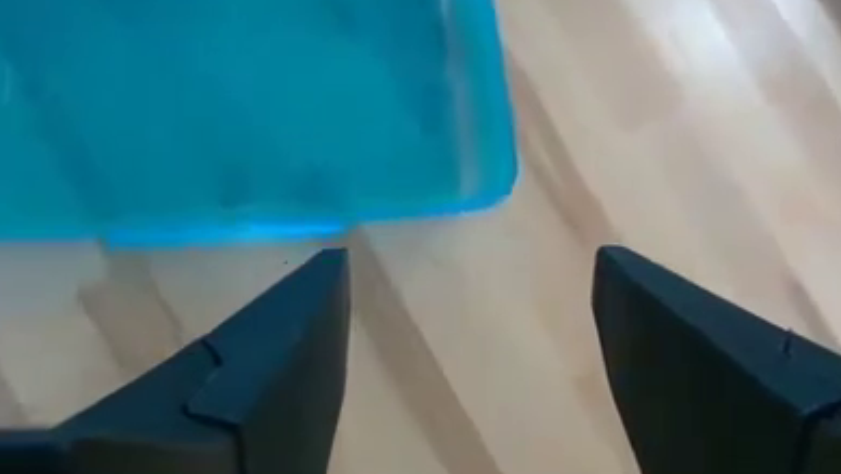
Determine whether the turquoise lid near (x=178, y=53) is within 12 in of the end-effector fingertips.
Yep
